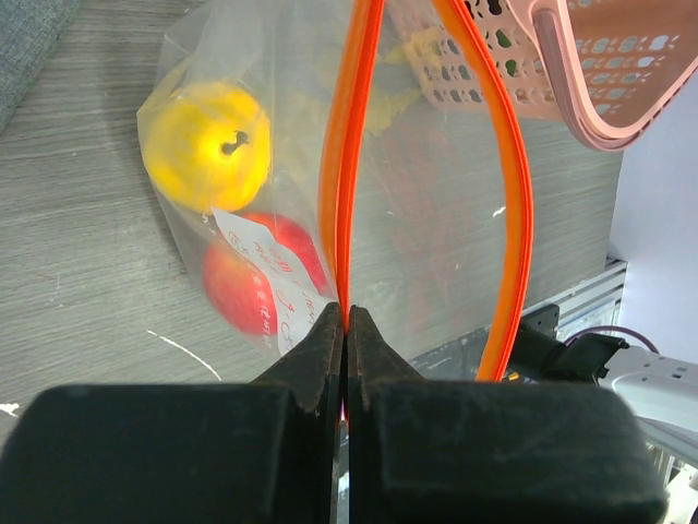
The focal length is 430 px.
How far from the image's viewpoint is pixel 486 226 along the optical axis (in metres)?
0.509

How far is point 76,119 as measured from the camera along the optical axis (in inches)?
10.33

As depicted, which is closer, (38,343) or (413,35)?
(38,343)

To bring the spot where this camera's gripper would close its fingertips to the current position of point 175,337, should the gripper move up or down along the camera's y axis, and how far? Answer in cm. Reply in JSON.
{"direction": "down", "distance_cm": 4.1}

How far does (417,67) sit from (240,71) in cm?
16.0

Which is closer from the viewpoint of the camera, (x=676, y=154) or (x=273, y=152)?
(x=273, y=152)

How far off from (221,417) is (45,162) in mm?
297

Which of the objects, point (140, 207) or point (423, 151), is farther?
point (423, 151)

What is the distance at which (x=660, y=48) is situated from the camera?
0.337 m

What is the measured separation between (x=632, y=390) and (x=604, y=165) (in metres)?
0.344

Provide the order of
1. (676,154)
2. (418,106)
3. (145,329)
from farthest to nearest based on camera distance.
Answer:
(676,154), (418,106), (145,329)

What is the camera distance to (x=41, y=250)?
0.887 ft

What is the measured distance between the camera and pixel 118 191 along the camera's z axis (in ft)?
0.937

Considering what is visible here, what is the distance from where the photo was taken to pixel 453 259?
1.611 ft

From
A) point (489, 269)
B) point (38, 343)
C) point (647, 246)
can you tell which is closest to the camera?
point (38, 343)

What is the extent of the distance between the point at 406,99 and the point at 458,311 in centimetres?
25.8

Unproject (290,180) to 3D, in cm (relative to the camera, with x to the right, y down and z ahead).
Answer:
(-4.8, -6.7, 34.7)

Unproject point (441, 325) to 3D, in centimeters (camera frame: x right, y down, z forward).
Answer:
(10.9, 7.4, 51.1)

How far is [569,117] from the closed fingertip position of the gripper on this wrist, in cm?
21.6

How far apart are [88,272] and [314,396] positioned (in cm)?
27.8

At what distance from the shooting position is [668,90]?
308 mm

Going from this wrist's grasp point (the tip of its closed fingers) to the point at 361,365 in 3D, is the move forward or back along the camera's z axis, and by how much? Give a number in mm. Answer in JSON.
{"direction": "back", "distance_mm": 58}

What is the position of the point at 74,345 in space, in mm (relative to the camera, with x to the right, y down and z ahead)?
(-192, 57, 296)

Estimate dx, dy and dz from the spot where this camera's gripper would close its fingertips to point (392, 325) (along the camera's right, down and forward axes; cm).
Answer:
(4.8, 5.0, 31.5)

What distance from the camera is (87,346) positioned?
0.986 feet

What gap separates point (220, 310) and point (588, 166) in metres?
0.540

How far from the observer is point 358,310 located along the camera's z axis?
13.7 centimetres
